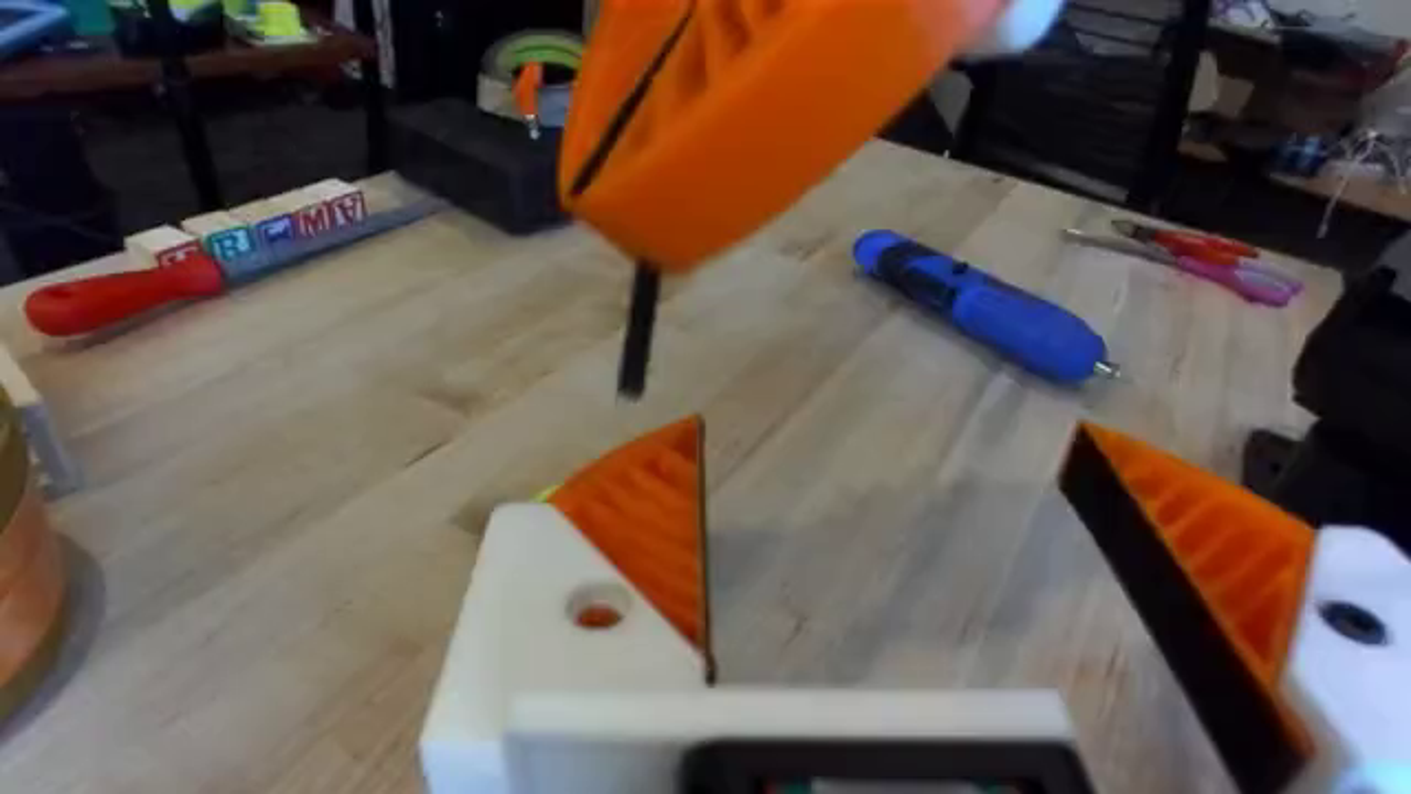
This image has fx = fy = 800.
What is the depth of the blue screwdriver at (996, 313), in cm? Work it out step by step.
Real size ≈ 21.5 cm
Edge pixels: (855, 243), (1117, 374)
Apparent size = √((1117 − 855)² + (374 − 243)²) = 293 px
Depth = focal length × real size ÷ apparent size = 800 × 21.5 ÷ 293 = 58.7 cm
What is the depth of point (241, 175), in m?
2.44
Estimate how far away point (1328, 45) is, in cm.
152.7
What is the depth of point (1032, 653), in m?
0.36
